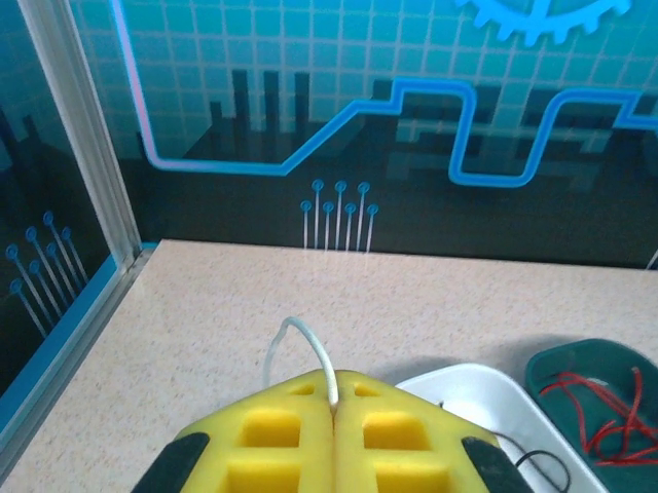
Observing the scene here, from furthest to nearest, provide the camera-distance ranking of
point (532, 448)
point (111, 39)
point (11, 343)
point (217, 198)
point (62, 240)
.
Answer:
1. point (217, 198)
2. point (62, 240)
3. point (111, 39)
4. point (11, 343)
5. point (532, 448)

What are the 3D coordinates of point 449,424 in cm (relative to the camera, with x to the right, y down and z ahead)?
(2.0, 3.0, 6.6)

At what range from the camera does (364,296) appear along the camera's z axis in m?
0.619

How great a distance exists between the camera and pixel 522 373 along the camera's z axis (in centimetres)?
51.6

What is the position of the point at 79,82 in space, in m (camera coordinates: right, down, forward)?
(-0.343, -0.225, 0.545)

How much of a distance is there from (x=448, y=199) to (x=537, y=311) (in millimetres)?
218

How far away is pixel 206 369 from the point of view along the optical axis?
1.650 feet

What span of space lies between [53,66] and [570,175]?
745mm

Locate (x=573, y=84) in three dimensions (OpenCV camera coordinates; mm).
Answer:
(330, -218, 535)

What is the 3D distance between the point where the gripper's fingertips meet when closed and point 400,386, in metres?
0.355

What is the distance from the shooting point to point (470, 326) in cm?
57.9

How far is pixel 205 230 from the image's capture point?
0.702 meters

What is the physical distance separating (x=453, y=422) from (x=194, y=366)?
0.495 metres

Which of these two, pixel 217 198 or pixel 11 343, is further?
pixel 217 198

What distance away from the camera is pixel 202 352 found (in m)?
0.523

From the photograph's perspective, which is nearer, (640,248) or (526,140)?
(526,140)

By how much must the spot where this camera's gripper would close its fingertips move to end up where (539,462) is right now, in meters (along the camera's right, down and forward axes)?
(0.213, 0.187, 0.310)

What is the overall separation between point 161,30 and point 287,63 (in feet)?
0.549

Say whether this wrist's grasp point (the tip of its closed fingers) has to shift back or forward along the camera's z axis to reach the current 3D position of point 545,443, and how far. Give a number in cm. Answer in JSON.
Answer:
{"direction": "forward", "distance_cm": 30.2}

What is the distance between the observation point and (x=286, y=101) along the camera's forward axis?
56.5 cm

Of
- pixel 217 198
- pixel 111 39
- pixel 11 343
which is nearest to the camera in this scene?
pixel 11 343

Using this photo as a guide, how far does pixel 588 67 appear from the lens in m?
0.522

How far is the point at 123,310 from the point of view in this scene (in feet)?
1.892

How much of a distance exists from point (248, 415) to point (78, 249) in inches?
25.45

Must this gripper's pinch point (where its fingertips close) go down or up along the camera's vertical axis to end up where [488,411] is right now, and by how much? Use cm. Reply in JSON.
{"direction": "down", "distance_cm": 15.6}

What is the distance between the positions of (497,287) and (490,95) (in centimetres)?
29.7

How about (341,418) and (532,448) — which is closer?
(341,418)
